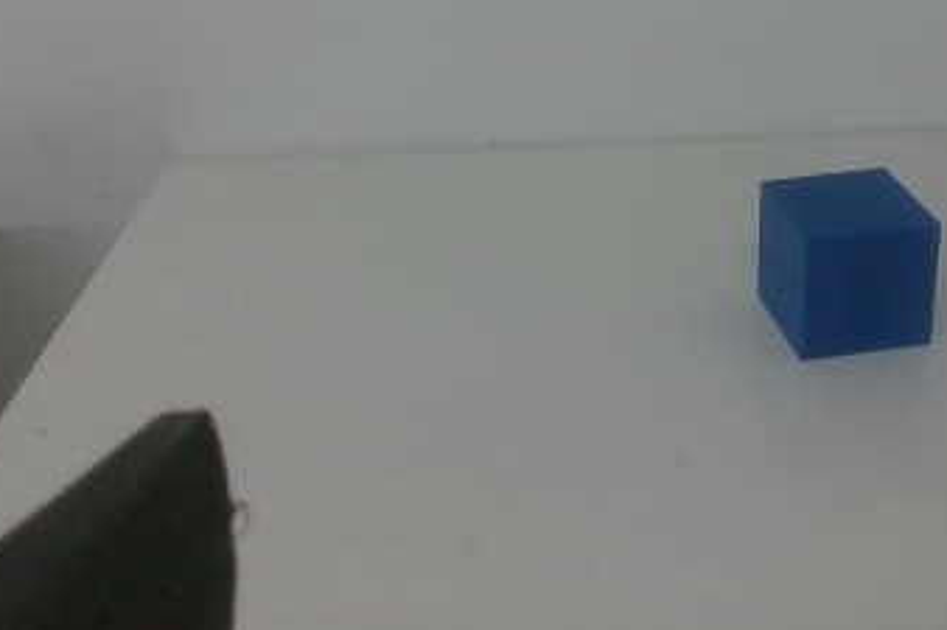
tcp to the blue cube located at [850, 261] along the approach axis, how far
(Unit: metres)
I'd say 0.307 m.
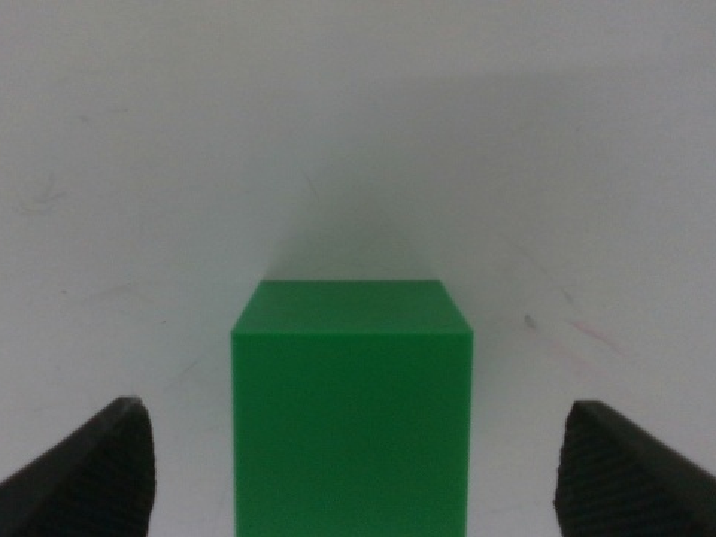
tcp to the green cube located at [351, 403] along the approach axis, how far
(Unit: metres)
I'd say 0.023 m.
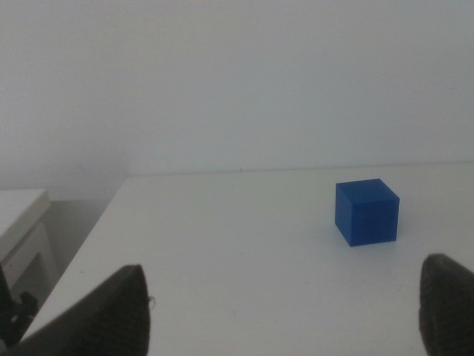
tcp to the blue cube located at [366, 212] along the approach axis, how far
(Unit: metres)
I'd say 0.306 m.
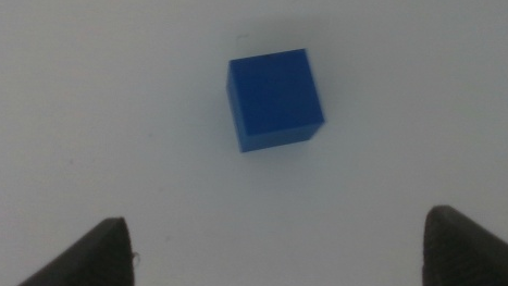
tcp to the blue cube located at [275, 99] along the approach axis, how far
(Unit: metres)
I'd say 0.192 m.
